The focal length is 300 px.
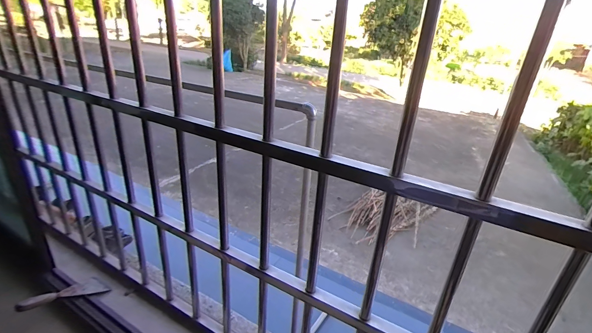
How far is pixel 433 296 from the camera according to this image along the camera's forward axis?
7.140 feet

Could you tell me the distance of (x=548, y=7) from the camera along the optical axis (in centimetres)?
28.5

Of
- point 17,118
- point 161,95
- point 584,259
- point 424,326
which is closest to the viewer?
point 584,259

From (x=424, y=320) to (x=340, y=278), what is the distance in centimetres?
63.0

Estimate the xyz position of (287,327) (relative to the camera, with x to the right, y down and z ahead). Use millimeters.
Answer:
(-33, 665, 1258)

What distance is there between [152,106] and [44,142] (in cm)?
70.8

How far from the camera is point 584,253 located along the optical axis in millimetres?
334

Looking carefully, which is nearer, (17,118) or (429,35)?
(429,35)

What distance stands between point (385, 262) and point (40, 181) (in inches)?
90.38

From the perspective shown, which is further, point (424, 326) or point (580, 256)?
point (424, 326)

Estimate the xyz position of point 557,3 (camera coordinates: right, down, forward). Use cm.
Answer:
(24.9, -15.5, 28.1)

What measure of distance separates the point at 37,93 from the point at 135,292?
0.62m

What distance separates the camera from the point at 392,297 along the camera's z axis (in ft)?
7.13

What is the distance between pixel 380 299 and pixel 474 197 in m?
2.11

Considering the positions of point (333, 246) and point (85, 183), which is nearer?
point (85, 183)

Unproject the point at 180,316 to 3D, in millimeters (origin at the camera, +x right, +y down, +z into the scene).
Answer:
(-313, 410, 837)

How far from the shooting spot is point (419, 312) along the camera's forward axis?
2121 mm

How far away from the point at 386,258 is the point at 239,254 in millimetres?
2042

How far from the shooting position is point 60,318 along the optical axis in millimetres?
753

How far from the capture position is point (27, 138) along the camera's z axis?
1085 mm

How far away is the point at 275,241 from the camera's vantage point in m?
2.57

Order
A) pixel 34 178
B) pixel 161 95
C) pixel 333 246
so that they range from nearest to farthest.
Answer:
1. pixel 161 95
2. pixel 34 178
3. pixel 333 246

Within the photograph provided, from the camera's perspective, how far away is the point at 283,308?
4.190 ft
